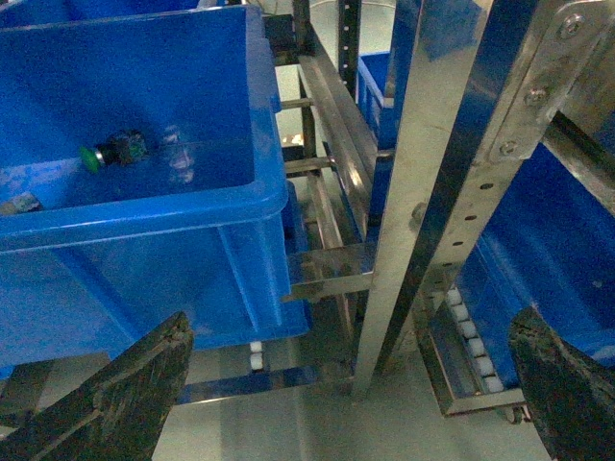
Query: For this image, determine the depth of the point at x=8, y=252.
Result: Along the camera's viewing axis, the point at x=8, y=252 is 19.9 cm out.
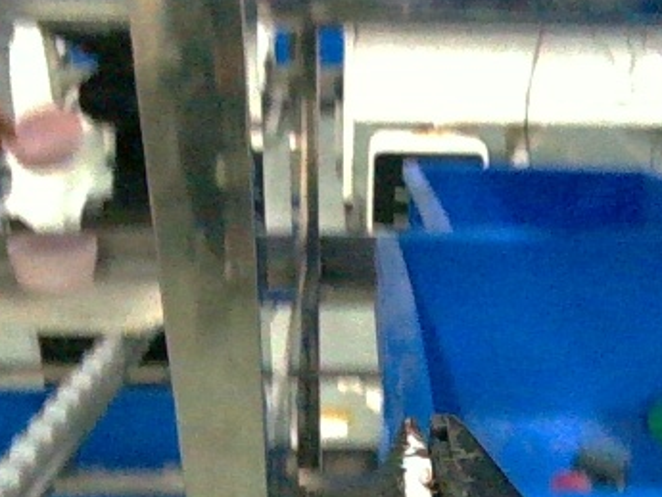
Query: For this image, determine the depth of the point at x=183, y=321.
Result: Along the camera's viewing axis, the point at x=183, y=321 is 30.0 cm out.
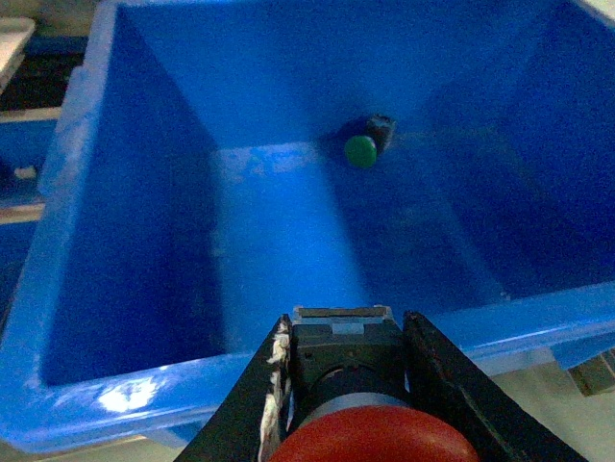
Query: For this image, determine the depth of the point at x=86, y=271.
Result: Along the camera's viewing axis, the point at x=86, y=271 is 17.8 cm out.
